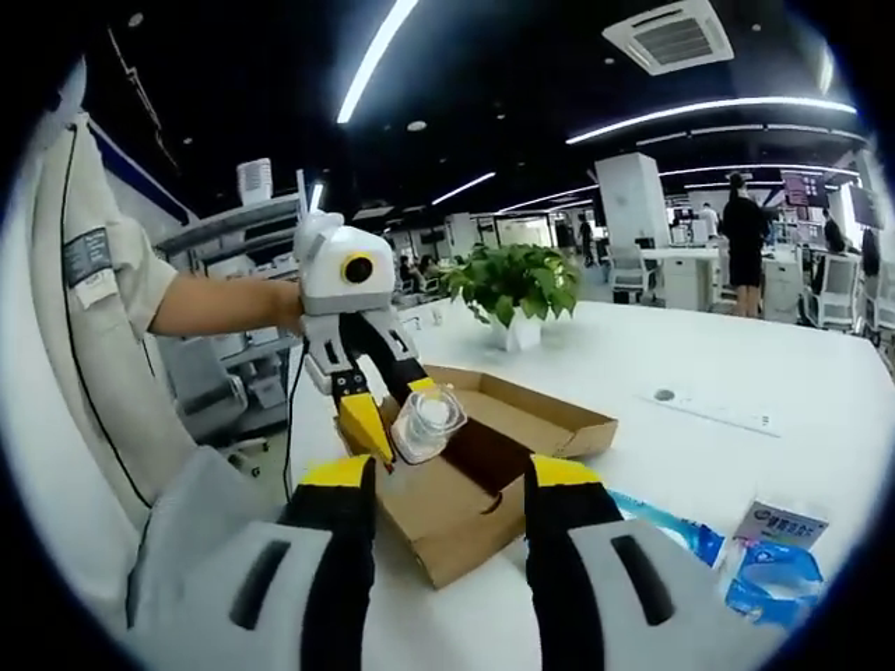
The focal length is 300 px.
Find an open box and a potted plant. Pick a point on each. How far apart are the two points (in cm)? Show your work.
Open box: at (481, 470), depth: about 36.0 cm
Potted plant: at (520, 287), depth: about 71.6 cm
Gap across the image: about 32.4 cm
Depth gap = 71.6 - 36.0 = 35.6 cm
Total distance = sqrt(gap across the image^2 + depth gap^2) = sqrt(32.4^2 + 35.6^2) = 48.1 cm
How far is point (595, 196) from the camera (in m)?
5.027
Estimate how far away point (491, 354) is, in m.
0.818
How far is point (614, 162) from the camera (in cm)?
418.8
